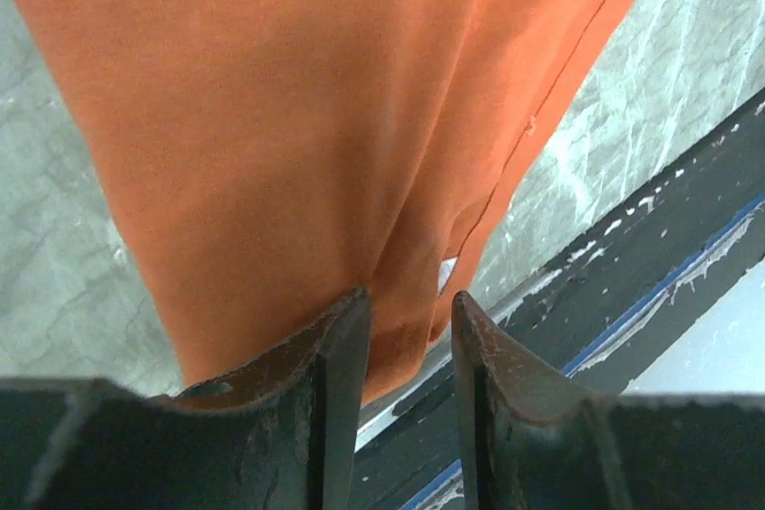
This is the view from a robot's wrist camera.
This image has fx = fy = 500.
the orange cloth near [319, 102] sideways correction (centimetres; count right as positive): -2
